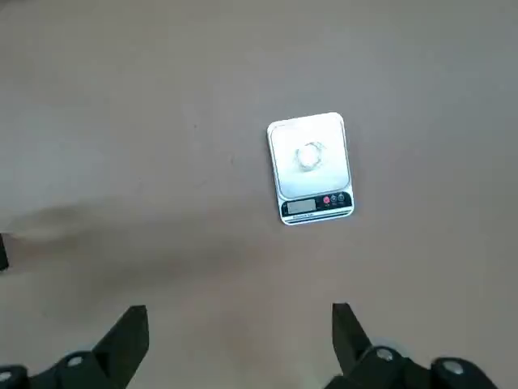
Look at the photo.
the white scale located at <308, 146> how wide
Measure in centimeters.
Roughly 14.2 centimeters.

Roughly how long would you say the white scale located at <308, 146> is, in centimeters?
20.2 centimeters end to end.

